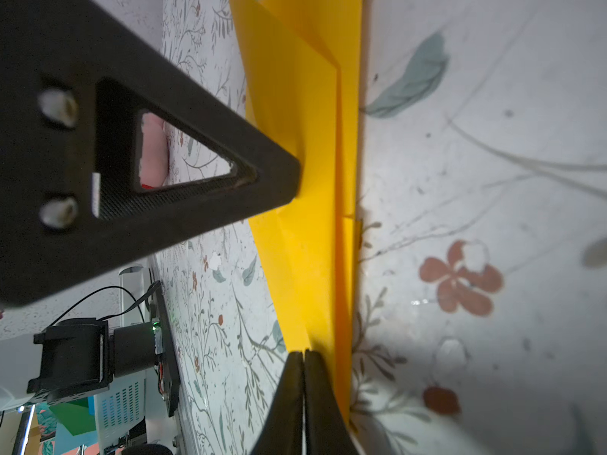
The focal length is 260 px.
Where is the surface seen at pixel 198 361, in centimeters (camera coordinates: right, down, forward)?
(-10.2, 12.2, 25.2)

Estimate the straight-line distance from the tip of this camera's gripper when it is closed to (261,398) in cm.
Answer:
6.7

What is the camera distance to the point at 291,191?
93 millimetres

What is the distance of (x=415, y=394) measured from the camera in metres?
0.07

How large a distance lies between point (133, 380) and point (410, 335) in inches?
32.55

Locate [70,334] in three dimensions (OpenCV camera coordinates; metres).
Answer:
(-0.281, 0.121, 0.313)

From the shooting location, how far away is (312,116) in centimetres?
9.4

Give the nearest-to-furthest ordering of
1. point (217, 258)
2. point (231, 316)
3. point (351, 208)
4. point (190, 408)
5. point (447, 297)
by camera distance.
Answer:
point (447, 297) < point (351, 208) < point (231, 316) < point (217, 258) < point (190, 408)

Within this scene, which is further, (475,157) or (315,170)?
(315,170)

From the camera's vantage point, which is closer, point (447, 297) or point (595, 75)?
point (595, 75)

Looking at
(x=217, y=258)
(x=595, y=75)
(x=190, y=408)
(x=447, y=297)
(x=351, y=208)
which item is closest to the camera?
(x=595, y=75)

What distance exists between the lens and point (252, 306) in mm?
151

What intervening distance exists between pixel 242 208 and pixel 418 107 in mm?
59

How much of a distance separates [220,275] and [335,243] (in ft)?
0.44

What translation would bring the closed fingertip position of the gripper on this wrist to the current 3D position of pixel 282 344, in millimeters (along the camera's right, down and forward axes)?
(-10, 4, 28)

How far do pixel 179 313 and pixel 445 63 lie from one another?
35.7 cm

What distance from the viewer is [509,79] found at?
0.05m

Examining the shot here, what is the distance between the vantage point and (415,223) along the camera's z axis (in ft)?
0.22

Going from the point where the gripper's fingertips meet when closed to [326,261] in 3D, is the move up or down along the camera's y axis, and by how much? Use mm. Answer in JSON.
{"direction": "up", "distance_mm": 37}

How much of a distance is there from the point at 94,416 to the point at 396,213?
0.89m

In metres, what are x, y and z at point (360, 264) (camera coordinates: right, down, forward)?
(0.019, 0.011, 0.084)

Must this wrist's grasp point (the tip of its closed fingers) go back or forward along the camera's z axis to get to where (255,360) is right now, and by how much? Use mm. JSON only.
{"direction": "forward", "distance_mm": 54}

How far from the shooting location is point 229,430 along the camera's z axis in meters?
0.19

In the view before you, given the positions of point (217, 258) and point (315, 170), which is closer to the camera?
point (315, 170)

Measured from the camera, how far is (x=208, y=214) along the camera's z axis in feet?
0.26

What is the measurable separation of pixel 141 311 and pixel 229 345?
38.8cm

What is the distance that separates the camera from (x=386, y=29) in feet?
0.24
